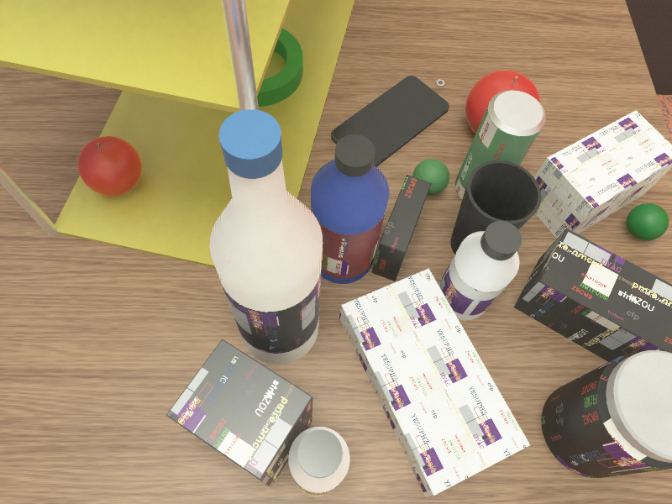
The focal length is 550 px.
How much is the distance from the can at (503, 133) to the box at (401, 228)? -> It comes to 125 mm.
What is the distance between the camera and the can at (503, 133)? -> That's 491 mm.
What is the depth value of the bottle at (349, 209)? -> Roughly 437 mm from the viewpoint.
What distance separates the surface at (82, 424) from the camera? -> Maybe 489 mm.
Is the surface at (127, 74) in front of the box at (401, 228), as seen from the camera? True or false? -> true
